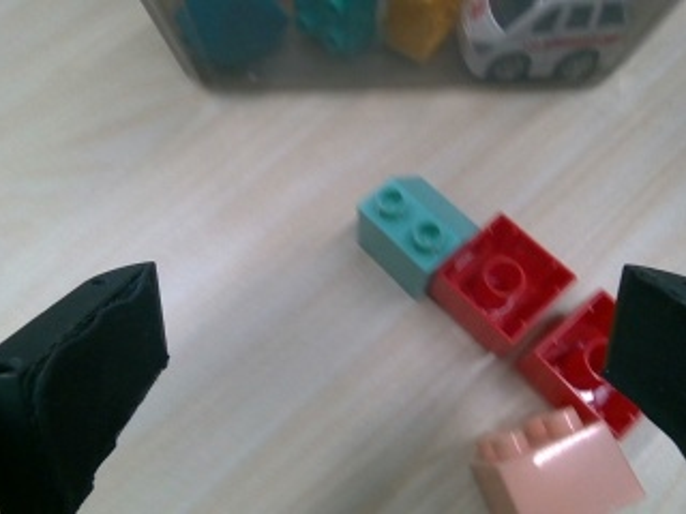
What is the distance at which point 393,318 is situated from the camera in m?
0.167

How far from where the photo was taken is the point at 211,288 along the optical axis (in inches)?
6.83

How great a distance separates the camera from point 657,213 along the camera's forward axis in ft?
0.584

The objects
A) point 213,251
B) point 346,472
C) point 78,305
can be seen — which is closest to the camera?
point 78,305

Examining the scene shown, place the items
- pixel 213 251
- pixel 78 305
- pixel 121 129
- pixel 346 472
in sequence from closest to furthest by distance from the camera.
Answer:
pixel 78 305 → pixel 346 472 → pixel 213 251 → pixel 121 129

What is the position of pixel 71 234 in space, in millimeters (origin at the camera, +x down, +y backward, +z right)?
(-9, -184, -108)

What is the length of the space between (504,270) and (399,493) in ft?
0.258

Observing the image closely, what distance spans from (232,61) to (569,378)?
0.556ft

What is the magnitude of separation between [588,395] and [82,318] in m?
0.136

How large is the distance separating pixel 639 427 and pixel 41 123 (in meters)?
0.264

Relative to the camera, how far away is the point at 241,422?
0.509 feet

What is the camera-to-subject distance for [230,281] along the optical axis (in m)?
0.174

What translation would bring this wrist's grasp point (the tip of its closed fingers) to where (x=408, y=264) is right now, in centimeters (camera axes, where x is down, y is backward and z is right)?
(-0.5, -3.7, 1.1)

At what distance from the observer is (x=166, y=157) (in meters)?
0.196

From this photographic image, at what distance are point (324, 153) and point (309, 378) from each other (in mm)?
92

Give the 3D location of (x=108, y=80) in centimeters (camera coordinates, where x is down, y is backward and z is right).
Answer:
(-8.2, -21.3, -10.8)

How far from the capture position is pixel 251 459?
0.151 m

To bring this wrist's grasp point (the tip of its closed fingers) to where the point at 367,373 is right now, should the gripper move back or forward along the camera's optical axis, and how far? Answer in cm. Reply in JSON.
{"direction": "forward", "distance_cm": 4.6}

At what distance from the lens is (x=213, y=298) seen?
0.564 feet

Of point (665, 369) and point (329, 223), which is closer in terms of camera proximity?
point (665, 369)

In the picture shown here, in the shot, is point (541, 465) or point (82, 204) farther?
point (82, 204)

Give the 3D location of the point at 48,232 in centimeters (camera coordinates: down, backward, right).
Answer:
(-1.0, -18.5, -11.8)

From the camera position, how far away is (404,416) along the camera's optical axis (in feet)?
0.505

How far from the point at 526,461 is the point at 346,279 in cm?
8.3

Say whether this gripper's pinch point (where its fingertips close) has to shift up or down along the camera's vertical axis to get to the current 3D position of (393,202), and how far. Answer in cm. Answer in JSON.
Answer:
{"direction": "up", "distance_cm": 2.5}

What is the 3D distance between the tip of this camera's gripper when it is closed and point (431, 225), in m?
0.040
